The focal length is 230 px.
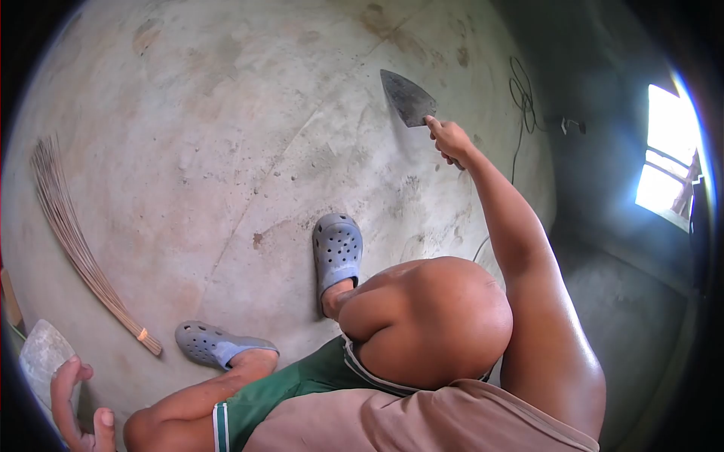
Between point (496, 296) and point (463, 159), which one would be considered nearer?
point (496, 296)

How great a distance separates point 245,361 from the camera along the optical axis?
1.492 ft

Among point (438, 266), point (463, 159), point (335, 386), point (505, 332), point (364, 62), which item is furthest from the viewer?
point (364, 62)

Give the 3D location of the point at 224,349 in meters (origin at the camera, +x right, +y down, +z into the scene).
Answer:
(-0.313, 0.278, 0.451)

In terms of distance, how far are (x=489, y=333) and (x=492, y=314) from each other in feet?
0.056

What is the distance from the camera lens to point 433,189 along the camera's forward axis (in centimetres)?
70.6

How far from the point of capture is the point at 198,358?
0.435 meters

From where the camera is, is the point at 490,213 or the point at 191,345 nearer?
the point at 490,213

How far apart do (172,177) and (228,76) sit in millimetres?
235

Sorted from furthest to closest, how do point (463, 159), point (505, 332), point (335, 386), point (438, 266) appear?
point (463, 159), point (335, 386), point (438, 266), point (505, 332)

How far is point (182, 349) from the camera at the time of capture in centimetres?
41.1

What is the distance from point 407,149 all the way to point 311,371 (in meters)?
0.590

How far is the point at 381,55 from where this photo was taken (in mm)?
470

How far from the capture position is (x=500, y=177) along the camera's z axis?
333 millimetres

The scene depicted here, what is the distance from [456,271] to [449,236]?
67.9 cm

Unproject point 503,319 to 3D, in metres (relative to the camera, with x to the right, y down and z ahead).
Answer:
(0.134, 0.076, 0.166)

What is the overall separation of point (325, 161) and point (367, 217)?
0.188m

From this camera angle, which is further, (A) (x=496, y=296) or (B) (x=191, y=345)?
(B) (x=191, y=345)

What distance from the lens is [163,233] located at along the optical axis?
1.227 feet

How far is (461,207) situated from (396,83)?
52.0cm

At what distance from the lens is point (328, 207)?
548 millimetres

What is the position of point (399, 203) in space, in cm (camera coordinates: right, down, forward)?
(13.2, -9.1, 65.0)

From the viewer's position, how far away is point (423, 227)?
73.1cm
